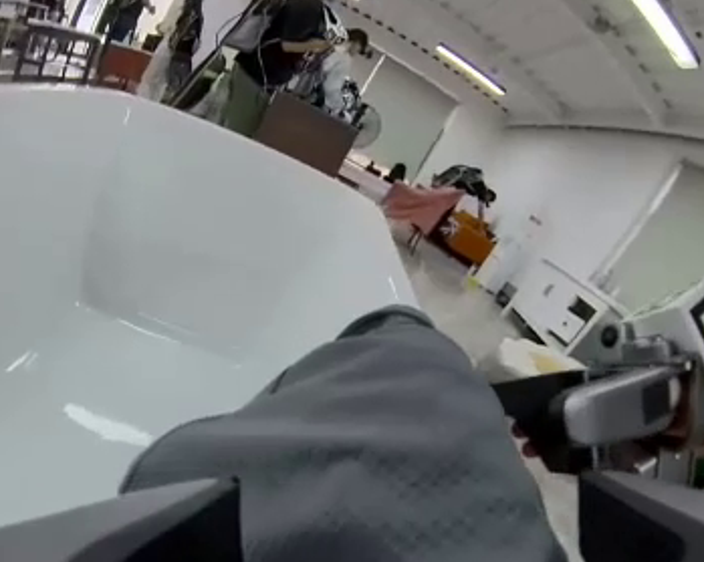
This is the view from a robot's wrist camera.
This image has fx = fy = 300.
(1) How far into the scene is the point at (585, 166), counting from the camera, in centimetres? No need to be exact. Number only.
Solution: 306
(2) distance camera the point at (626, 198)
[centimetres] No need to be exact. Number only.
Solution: 236
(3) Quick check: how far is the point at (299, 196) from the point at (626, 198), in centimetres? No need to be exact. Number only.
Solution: 340
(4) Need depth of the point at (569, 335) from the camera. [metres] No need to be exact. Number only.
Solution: 1.97
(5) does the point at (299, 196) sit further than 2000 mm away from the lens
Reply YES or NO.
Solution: NO
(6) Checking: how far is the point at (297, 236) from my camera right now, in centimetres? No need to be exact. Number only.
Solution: 69
